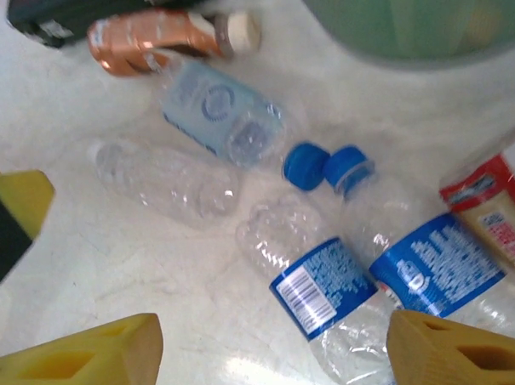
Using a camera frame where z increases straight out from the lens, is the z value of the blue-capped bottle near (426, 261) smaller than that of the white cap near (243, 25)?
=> Yes.
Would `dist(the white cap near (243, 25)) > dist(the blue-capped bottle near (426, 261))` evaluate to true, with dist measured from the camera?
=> Yes.
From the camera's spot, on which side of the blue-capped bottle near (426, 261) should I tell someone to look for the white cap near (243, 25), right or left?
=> Left.
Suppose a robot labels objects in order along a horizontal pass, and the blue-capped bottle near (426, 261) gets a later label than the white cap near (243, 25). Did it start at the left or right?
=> Left.
